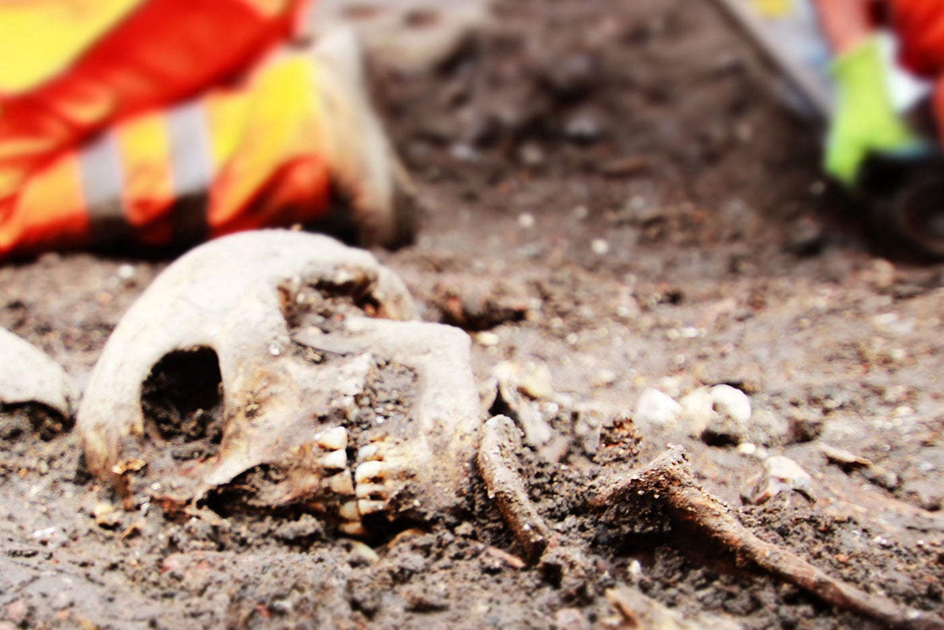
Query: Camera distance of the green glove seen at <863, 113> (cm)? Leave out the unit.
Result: 143.8
